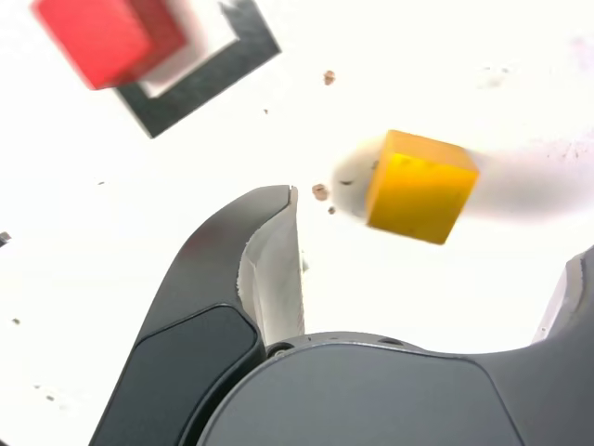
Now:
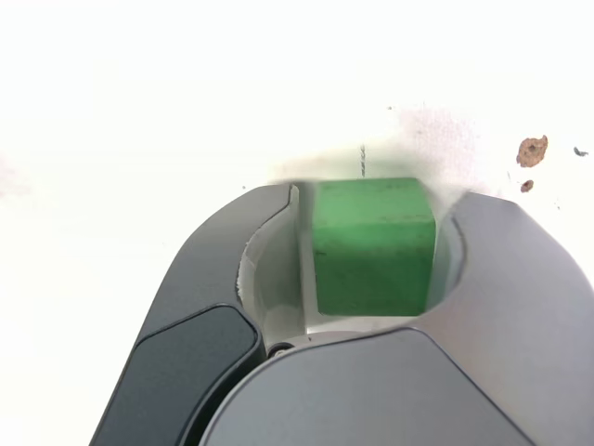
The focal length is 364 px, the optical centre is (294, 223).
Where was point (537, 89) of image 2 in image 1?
[295, 162]
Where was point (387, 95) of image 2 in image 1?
[223, 194]
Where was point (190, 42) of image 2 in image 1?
[122, 205]
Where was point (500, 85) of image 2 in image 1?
[275, 167]
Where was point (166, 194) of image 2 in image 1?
[150, 281]
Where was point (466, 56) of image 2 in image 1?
[247, 161]
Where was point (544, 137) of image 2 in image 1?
[318, 182]
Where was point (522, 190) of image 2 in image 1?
[330, 214]
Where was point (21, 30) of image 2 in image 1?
[54, 227]
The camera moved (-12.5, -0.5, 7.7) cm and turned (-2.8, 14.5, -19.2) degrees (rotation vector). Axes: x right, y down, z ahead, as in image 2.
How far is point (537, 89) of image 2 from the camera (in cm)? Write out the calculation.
Same point in image 1: (295, 162)
Lens distortion: small
With the camera's turn undone = (295, 162) rotated by (2.8, -14.5, 19.2) degrees = (226, 130)
Shift in x = 226 - 537 = -311 px
Pixels from centre = 226 - 294 = -68 px
Depth = (focal length · move right - pixels from centre · move ahead) / shift = (364 · (-12.5) - (-68) · 7.7) / (-311) = (-4550 - (-523.6)) / (-311) = -4026.4 / (-311) = 12.9 cm
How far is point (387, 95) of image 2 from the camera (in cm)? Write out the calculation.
Same point in image 1: (223, 194)
Lens distortion: small
With the camera's turn undone = (223, 194) rotated by (2.8, -14.5, 19.2) degrees = (140, 133)
Shift in x = 140 - 387 = -247 px
Pixels from centre = 140 - 294 = -154 px
Depth = (focal length · move right - pixels from centre · move ahead) / shift = (364 · (-12.5) - (-154) · 7.7) / (-247) = (-4550 - (-1185.8)) / (-247) = -3364.2 / (-247) = 13.6 cm
